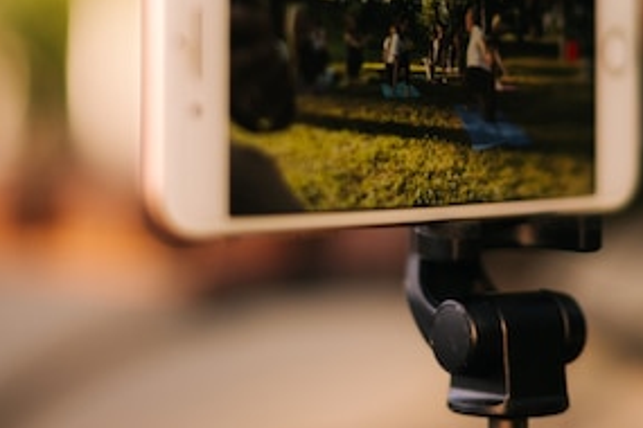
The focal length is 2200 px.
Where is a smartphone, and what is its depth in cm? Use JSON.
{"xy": [382, 48], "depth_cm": 43.7}
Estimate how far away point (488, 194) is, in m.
0.45
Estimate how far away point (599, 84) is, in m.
0.48
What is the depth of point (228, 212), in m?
0.42
